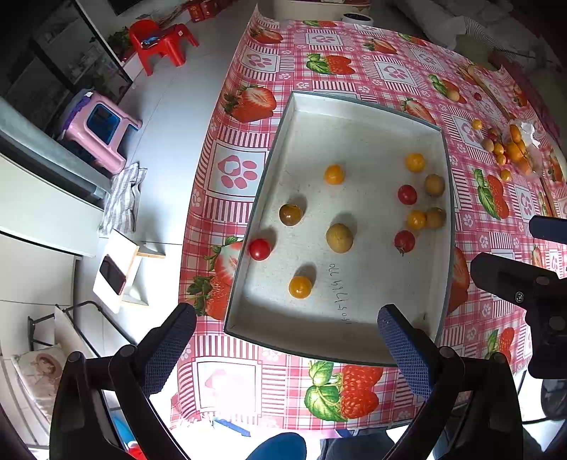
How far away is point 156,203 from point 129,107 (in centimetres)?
102.0

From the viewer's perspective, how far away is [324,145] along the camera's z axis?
0.814 ft

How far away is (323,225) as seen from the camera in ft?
0.74

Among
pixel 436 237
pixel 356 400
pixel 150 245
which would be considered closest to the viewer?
pixel 356 400

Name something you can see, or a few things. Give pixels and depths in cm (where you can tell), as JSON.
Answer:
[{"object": "red cherry tomato", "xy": [404, 241], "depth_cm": 19.7}, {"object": "pink stool", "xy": [99, 131]}, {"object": "red chair", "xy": [160, 39]}, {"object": "white rectangular tray", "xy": [354, 117], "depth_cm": 25.0}]

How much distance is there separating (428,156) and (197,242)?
30.9cm

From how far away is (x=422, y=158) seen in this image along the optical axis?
21.4 cm

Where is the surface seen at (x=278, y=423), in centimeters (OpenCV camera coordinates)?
(-0.8, 20.5, 18.3)

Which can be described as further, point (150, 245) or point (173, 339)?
point (150, 245)

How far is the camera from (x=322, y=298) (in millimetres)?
210

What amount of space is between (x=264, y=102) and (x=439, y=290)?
332 millimetres

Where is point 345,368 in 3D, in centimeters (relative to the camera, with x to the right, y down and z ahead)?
(6.3, 13.3, 19.7)

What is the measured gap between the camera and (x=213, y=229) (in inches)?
8.77

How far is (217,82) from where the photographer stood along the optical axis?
3.446 ft

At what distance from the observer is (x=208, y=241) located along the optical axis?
218mm

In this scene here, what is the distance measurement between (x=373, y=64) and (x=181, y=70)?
1.59 meters

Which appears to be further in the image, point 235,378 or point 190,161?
point 190,161

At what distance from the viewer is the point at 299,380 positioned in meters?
0.20
